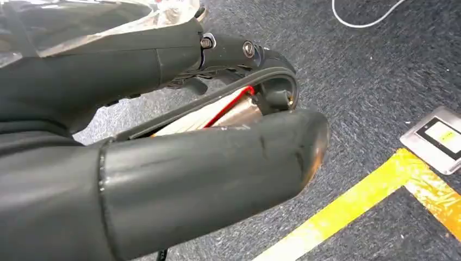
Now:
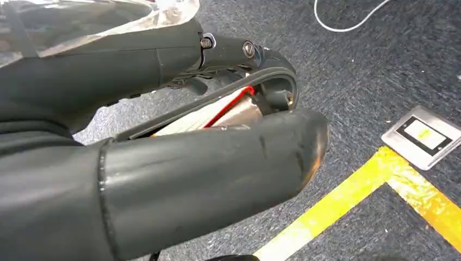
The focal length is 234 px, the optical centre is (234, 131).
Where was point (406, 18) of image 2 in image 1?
[432, 13]
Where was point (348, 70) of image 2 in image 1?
[366, 68]
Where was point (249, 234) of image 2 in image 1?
[258, 233]
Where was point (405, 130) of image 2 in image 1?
[426, 131]
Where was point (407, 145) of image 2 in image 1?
[428, 148]
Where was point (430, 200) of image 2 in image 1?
[452, 207]
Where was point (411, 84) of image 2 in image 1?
[435, 83]
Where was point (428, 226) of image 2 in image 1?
[448, 234]
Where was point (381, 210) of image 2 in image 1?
[398, 215]
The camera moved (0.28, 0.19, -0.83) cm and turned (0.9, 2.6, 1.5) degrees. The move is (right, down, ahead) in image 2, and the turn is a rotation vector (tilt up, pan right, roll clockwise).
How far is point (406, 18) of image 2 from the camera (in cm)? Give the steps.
Same point in image 1: (432, 13)
Lens distortion: small
With the camera's turn undone = (432, 13) rotated by (-0.9, -2.6, -1.5) degrees = (410, 17)
Disparity in x = 410 - 406 = 4 px, too small to triangulate
Depth by eye ~ 67.8 cm
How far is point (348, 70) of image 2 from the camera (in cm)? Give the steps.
Same point in image 1: (366, 68)
Lens distortion: small
With the camera's turn undone = (366, 68) rotated by (-0.9, -2.6, -1.5) degrees = (350, 70)
Disparity in x = 350 - 348 = 2 px, too small to triangulate
Depth by eye ~ 70.0 cm
